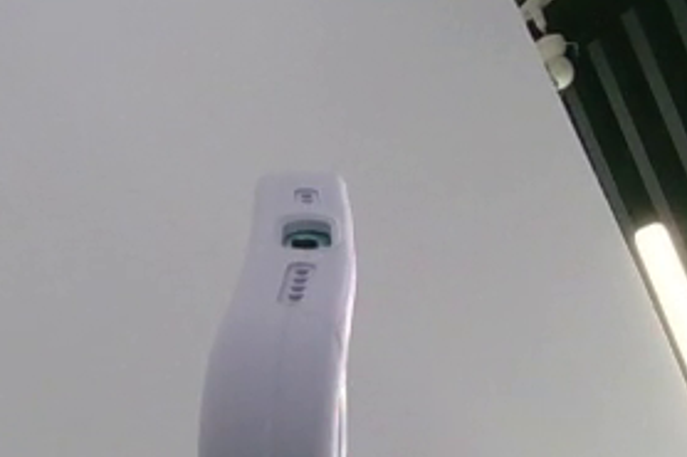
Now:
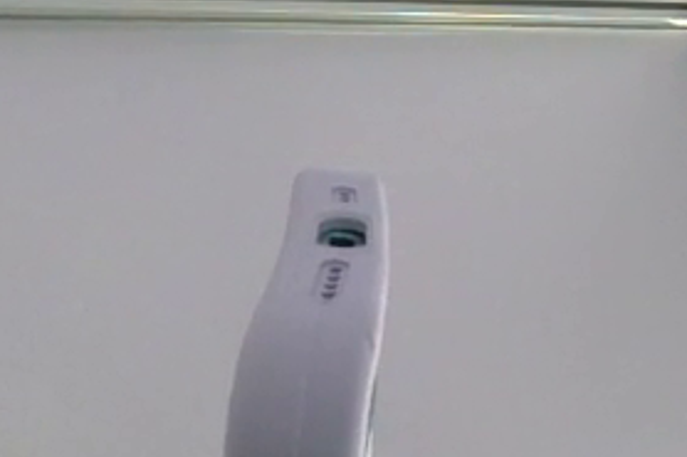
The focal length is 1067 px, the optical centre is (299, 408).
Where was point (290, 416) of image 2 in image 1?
moved
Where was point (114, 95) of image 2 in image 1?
out of view
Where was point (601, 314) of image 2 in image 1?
[369, 87]
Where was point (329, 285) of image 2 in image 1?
moved
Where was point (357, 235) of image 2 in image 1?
moved
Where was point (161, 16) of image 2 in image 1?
out of view
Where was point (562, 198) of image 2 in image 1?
out of view
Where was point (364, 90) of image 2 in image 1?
out of view
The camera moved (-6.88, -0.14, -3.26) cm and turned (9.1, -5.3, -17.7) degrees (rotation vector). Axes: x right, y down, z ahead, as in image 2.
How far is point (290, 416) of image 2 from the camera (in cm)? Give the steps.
In image 1: it moved, so can't triangulate
Depth by eye ≈ 9.5 cm
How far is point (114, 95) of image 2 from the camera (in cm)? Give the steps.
In image 1: out of view, so can't triangulate
Depth by eye ≈ 86.8 cm
